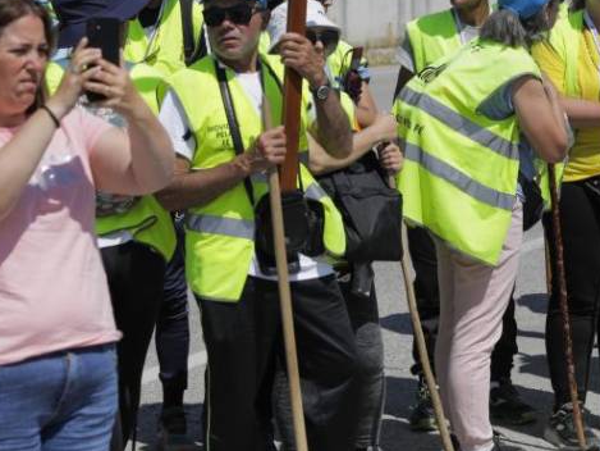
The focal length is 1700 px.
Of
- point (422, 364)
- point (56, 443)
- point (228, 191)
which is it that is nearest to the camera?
point (56, 443)

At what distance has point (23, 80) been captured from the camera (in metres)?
3.93

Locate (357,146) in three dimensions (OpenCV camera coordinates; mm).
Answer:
(201, -274, 5948)

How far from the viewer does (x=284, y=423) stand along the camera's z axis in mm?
5982

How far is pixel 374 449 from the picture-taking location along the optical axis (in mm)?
6456

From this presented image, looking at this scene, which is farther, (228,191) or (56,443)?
(228,191)

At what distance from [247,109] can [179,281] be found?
1.68 m

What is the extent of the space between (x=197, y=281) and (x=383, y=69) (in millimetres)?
19864

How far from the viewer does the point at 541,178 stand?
682cm

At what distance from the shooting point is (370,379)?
5.84m

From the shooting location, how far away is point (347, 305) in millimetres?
5958

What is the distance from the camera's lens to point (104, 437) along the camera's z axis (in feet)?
13.4

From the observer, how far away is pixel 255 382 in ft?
18.6

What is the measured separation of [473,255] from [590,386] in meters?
1.85

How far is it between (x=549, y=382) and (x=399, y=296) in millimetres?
2042

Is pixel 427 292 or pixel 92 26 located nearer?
pixel 92 26

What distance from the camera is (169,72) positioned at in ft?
19.3

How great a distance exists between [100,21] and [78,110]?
1.77m

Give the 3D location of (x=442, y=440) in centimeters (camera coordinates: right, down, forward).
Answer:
(55, 83, 658)

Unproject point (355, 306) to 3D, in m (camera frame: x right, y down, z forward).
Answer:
(0.19, 0.28, 5.99)

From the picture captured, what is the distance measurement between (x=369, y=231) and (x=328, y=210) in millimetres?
171

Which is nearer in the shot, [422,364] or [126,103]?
[126,103]

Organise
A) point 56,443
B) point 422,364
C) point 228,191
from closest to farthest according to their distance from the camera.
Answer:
1. point 56,443
2. point 228,191
3. point 422,364
